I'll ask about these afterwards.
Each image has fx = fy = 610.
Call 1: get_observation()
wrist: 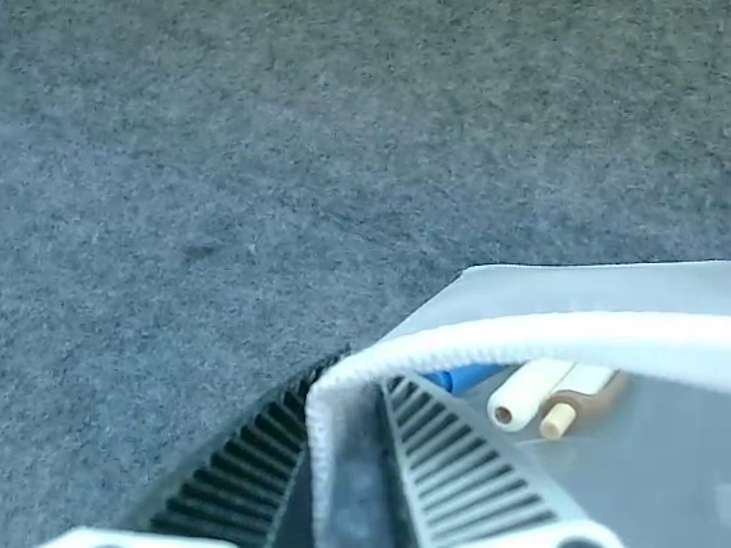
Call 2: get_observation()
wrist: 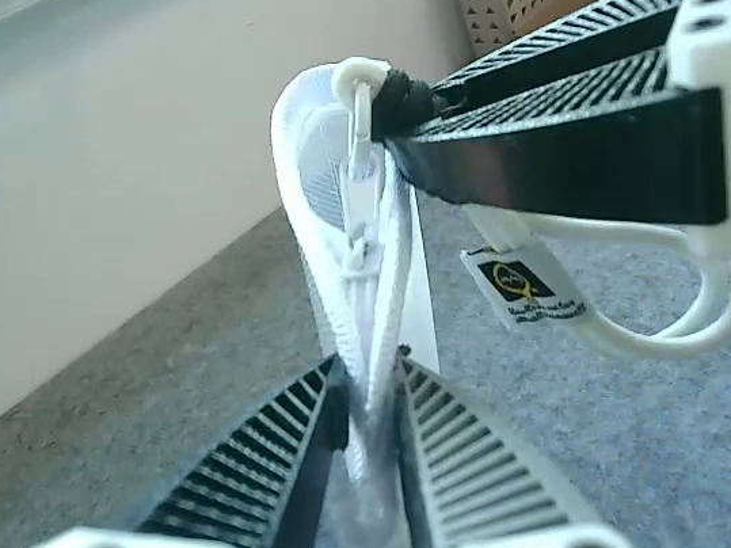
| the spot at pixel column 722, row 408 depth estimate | 30 cm |
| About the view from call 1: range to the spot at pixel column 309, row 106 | 32 cm |
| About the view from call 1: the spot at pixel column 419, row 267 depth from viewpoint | 29 cm |
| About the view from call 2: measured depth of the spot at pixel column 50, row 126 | 46 cm |
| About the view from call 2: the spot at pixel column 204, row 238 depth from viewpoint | 57 cm |
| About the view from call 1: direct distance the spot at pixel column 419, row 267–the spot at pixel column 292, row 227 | 7 cm |
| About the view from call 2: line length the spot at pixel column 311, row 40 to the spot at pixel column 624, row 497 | 48 cm |
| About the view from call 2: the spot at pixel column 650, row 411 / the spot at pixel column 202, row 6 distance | 45 cm |
